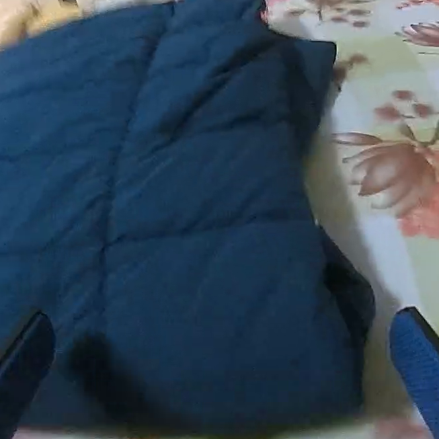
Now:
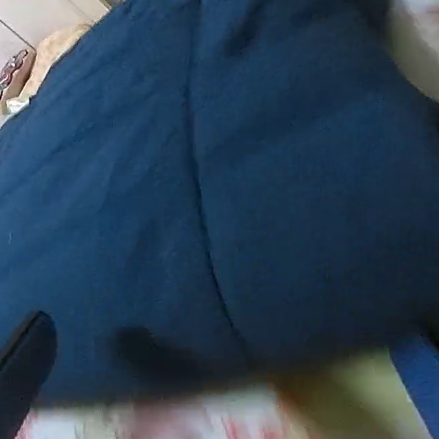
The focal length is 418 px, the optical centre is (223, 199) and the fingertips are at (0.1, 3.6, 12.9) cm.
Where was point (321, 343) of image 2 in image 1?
[178, 420]
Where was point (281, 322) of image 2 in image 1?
[146, 395]
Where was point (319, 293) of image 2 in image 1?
[185, 382]
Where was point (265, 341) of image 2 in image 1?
[129, 406]
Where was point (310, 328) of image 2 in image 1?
[172, 407]
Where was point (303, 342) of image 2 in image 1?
[163, 415]
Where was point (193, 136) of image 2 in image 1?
[110, 213]
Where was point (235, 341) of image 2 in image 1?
[101, 399]
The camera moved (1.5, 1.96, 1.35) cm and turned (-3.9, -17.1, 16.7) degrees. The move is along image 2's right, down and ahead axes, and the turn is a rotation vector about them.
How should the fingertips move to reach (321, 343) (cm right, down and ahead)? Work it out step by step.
In image 1: (178, 420)
Lens distortion: too large to triangulate
Depth by eye ≈ 11.2 cm
Right of the camera ≈ 2.8 cm
Down from the camera ≈ 4.1 cm
From the fingertips = (right, down, depth) - fingertips = (2.8, 4.1, 11.2) - (0.1, 3.6, 12.9) = (2.7, 0.5, -1.7) cm
Between the fingers? maybe
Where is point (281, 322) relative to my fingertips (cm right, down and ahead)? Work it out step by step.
In image 1: (146, 395)
Lens distortion: too large to triangulate
Depth by eye ≈ 11.4 cm
Right of the camera ≈ 1.7 cm
Down from the camera ≈ 3.5 cm
From the fingertips = (right, down, depth) - fingertips = (1.7, 3.5, 11.4) - (0.1, 3.6, 12.9) = (1.6, -0.1, -1.5) cm
Between the fingers? yes
